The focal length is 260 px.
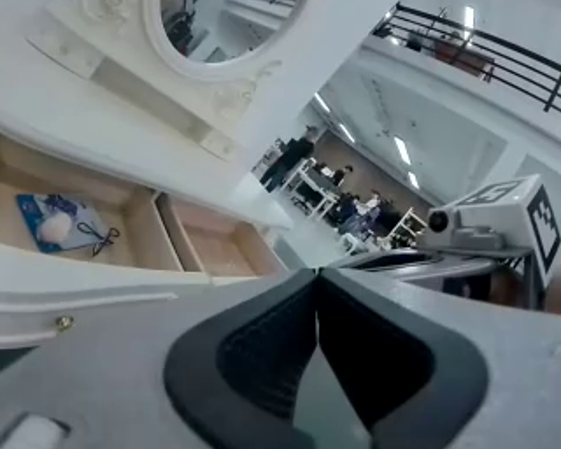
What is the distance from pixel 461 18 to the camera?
3118 mm

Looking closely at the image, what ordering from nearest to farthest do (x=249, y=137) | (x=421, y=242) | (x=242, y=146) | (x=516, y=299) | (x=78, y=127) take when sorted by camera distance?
(x=516, y=299) → (x=421, y=242) → (x=78, y=127) → (x=242, y=146) → (x=249, y=137)

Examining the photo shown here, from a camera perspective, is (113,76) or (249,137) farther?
(249,137)

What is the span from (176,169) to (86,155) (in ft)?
0.75

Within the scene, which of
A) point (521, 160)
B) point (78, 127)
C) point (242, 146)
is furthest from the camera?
point (521, 160)

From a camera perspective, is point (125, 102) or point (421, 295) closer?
point (421, 295)

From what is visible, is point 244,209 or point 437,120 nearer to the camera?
point 244,209

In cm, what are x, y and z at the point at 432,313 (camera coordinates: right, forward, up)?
(4.4, 7.4, -2.9)

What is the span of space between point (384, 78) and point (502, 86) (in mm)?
1456

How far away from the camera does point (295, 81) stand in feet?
3.15

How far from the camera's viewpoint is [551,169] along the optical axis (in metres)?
1.79

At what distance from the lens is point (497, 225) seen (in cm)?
14.7

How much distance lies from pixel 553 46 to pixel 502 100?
2527 millimetres

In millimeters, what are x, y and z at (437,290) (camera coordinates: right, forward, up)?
(81, 130, -39)

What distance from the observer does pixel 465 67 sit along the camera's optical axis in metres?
2.28

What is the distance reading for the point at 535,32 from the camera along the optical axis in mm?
2297

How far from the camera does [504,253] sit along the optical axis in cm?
13.3

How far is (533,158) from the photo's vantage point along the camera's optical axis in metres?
1.86

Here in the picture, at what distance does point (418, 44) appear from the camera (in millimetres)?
2582

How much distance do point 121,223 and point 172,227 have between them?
10.6cm

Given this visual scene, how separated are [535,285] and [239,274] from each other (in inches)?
26.04

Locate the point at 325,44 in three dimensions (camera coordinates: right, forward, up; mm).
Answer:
(168, 896, 723)

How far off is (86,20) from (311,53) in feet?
2.56
